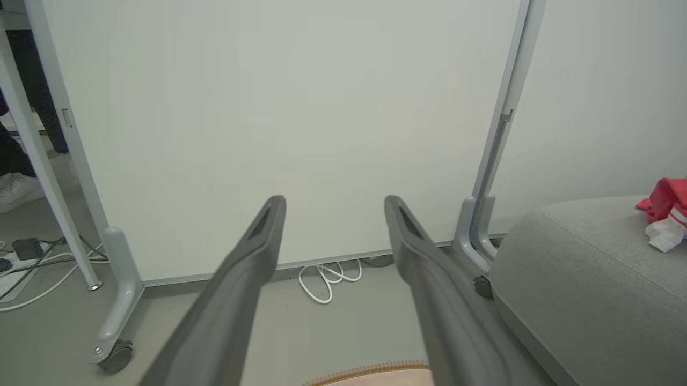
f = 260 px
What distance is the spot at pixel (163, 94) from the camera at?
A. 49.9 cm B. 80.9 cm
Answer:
A.
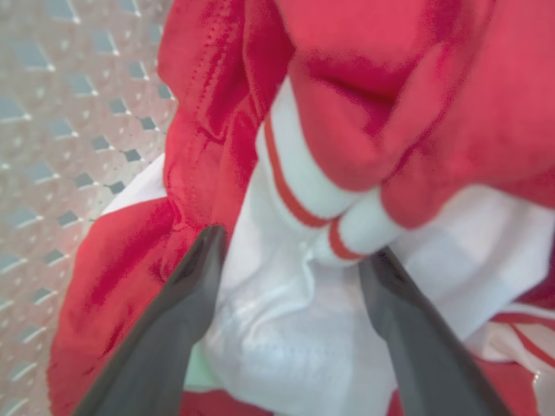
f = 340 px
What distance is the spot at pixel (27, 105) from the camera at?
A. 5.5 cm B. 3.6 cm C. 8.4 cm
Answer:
C.
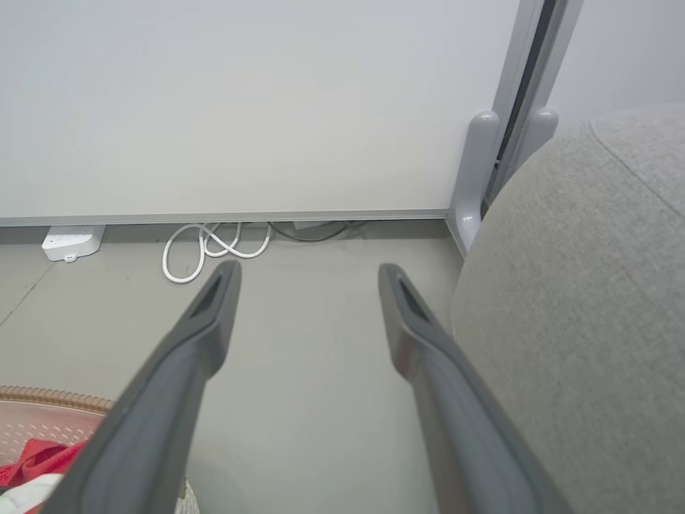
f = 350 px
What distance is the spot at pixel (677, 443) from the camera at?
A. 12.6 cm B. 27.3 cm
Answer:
A.
